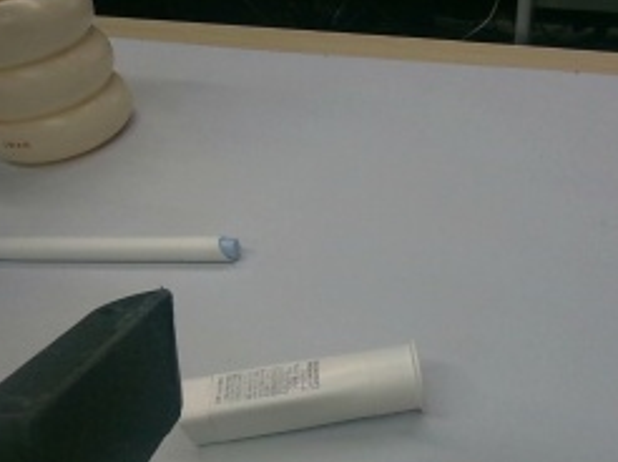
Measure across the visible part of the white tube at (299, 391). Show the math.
True size: about 2.3 cm
Endpoints: (295, 363), (306, 428)
Size in the image = sqrt((306 - 295)^2 + (428 - 363)^2) = 66 px
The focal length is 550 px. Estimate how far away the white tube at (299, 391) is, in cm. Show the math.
Distance from the camera = focal length * true size / size in the image = 550 * 2.3 / 66 = 19.2 cm
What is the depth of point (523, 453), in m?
0.190
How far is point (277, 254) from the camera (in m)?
0.277
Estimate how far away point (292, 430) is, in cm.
20.5
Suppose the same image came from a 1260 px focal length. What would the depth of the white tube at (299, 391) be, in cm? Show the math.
Distance from the camera = focal length * true size / size in the image = 1260 * 2.3 / 66 = 43.9 cm
